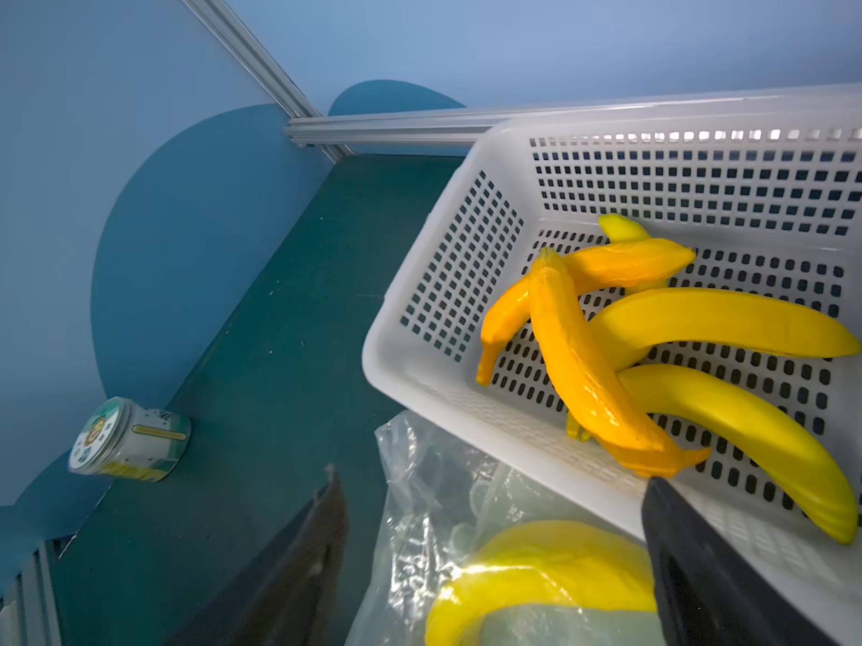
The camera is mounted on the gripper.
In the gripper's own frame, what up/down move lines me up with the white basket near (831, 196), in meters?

up: 0.036m

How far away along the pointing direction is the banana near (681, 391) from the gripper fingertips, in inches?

5.0in

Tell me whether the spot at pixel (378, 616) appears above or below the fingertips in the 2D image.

below

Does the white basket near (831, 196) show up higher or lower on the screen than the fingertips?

higher

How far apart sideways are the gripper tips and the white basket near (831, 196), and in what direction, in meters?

right: 0.238m

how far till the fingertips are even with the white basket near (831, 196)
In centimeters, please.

19.7cm

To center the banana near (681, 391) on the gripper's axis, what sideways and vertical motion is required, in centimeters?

right: 12.5cm and down: 6.5cm

